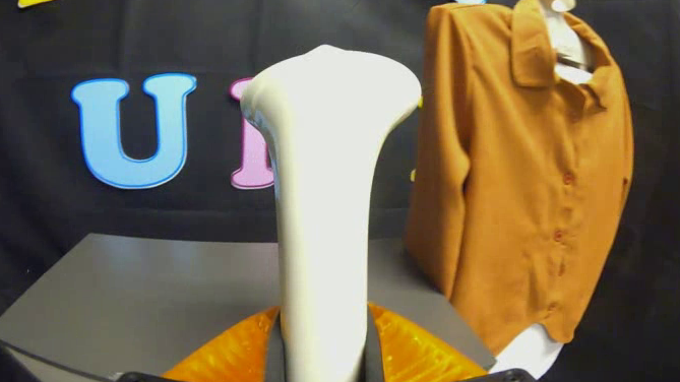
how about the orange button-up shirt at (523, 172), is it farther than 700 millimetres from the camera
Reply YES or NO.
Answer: NO
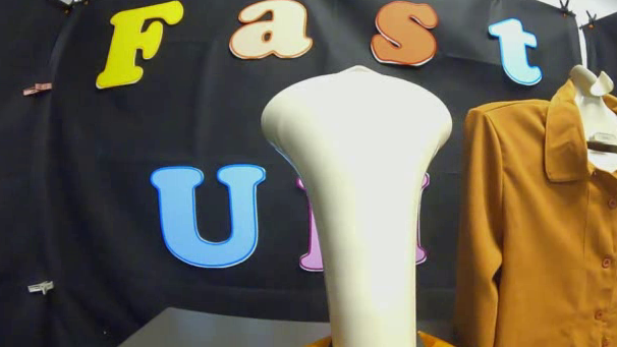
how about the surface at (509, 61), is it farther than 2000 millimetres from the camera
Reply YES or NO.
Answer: NO
